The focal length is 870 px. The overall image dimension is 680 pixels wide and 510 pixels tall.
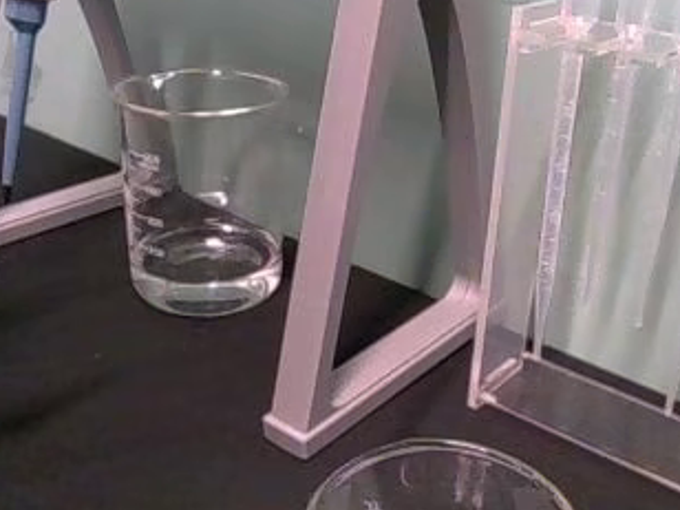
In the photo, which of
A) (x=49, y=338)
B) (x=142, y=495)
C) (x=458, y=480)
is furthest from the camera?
(x=49, y=338)

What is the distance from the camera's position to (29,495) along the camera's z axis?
13.94 inches

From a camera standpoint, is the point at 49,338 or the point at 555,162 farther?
the point at 49,338

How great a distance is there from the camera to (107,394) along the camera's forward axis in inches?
16.29

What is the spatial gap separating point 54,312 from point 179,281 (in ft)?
0.233

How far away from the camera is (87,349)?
1.470 ft

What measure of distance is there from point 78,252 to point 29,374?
5.20 inches

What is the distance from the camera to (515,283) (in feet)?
1.315

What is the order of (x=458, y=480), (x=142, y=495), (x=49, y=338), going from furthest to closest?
(x=49, y=338), (x=142, y=495), (x=458, y=480)

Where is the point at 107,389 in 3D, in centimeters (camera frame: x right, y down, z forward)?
(-10.9, 6.3, 41.7)

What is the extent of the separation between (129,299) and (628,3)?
31.0 centimetres

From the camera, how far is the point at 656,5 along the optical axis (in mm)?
318

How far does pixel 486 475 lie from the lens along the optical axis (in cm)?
15.5

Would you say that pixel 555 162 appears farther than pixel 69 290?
No

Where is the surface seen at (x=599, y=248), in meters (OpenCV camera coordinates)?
(0.128, -0.003, 0.421)

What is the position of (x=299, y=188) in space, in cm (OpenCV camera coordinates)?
(-2.6, -4.3, 56.3)

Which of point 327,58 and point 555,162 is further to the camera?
point 327,58

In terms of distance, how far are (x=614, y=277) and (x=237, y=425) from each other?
0.194 m

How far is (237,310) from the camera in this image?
0.482 m

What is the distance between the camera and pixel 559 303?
44.8cm

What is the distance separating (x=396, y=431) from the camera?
39.2 cm

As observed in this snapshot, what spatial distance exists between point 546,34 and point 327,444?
7.70 inches

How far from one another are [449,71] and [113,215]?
0.293 m
